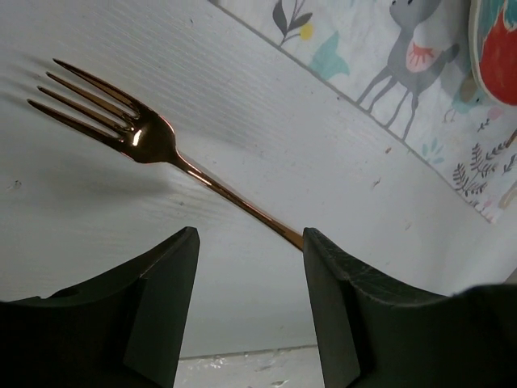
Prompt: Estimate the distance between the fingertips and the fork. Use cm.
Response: 6.3

